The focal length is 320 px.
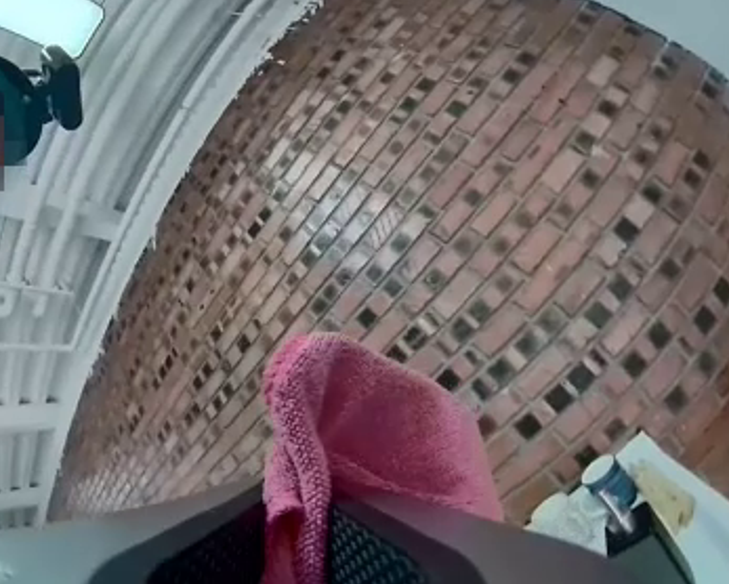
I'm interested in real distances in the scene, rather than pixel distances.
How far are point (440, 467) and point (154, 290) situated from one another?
1452mm

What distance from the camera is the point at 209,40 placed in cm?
130.2

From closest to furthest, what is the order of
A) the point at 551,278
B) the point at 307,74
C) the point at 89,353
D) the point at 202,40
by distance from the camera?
the point at 551,278 < the point at 307,74 < the point at 202,40 < the point at 89,353

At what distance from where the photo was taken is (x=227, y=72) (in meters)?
1.153

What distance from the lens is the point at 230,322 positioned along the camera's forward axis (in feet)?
3.254

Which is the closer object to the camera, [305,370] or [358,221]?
[305,370]

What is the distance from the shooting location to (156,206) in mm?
1279

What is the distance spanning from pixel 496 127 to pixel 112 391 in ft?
6.392

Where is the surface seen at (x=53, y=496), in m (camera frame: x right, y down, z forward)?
(-2.746, 1.837, 1.661)

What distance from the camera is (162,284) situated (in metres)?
1.189

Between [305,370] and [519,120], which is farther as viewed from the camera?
[519,120]

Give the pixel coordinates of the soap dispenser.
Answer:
(646, 534)

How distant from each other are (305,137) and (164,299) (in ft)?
2.816

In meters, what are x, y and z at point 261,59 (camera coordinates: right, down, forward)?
(-0.395, -1.005, 1.166)

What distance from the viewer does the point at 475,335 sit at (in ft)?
2.292

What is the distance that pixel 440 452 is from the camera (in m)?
0.118

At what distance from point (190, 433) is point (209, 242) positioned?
29.05 inches

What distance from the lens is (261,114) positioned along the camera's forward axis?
109.8 cm
